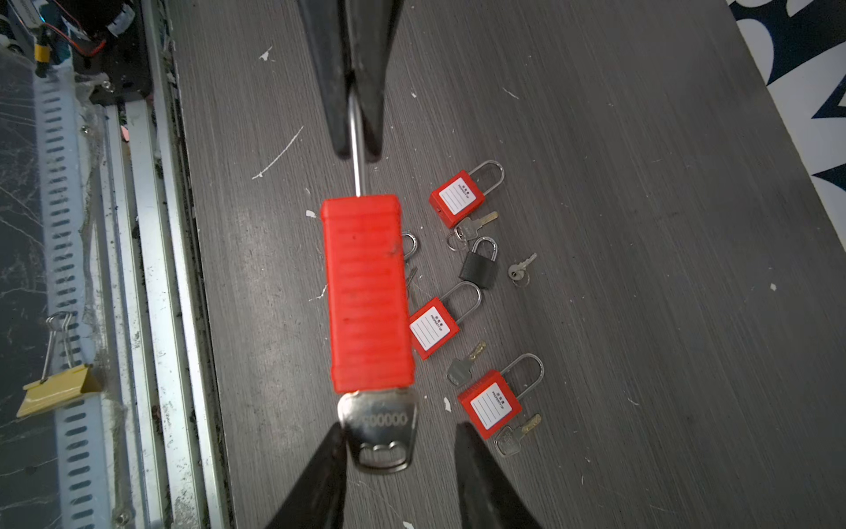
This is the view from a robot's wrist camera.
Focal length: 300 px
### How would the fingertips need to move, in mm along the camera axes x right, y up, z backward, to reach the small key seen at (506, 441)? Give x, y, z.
[101, -109, -193]

